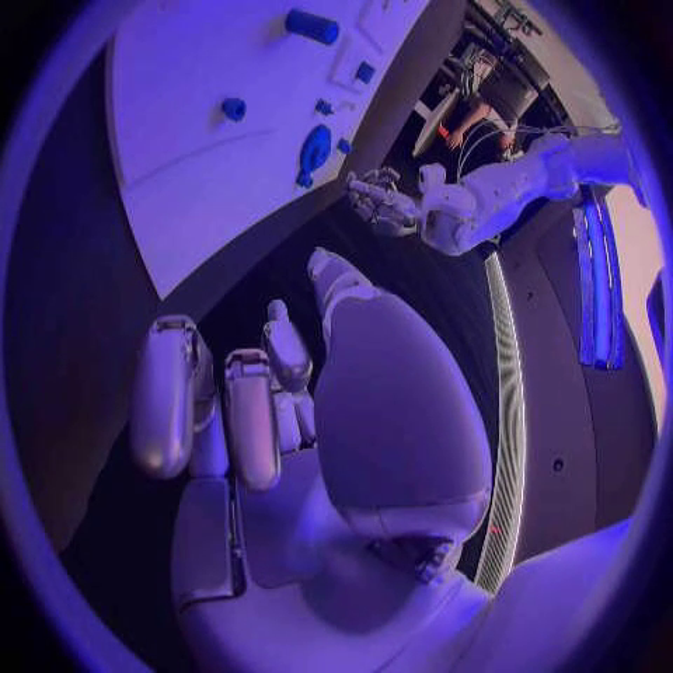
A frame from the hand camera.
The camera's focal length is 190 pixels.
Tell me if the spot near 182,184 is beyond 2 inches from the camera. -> yes
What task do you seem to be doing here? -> I seem to be getting ready to pick up or sort the blue parts on the pale tabletop.
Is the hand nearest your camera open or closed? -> Open.
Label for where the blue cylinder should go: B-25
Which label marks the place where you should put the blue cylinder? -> The blue cylinder should go to the place labelled B-25.
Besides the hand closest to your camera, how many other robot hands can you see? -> One.
